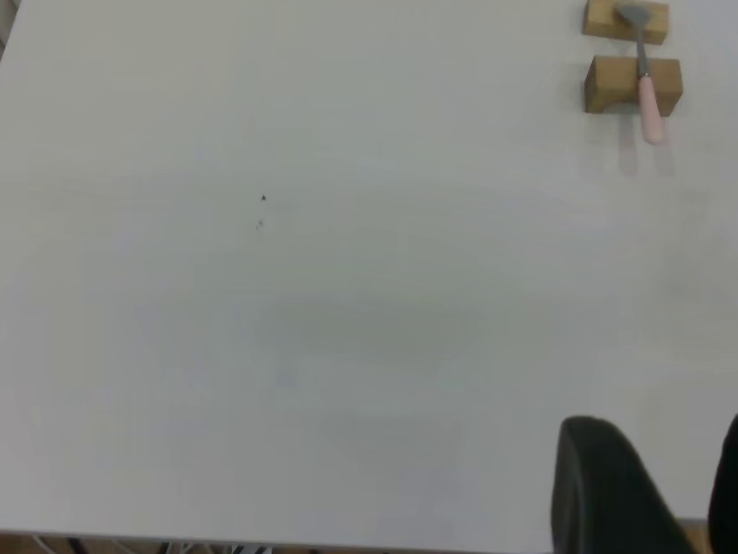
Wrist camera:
Where along the depth axis is pixel (209, 337), counting from the camera? Round it. Reply in plain English.
About 20 in.
In this picture, how far from the camera is pixel (235, 302)? Round it. Reply in plain English.
The depth is 21 in.
Which is more close to camera, pixel (395, 475) or pixel (122, 59)? Reply in plain English.
The closer one is pixel (395, 475).
From where the camera is, is pixel (666, 395) the more distant one compared to pixel (119, 550)? Answer yes or no.
no
